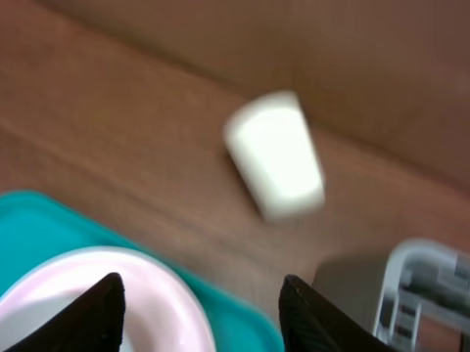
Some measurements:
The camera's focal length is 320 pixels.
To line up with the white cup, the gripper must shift right.
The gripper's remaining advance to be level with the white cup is 7.2 inches.
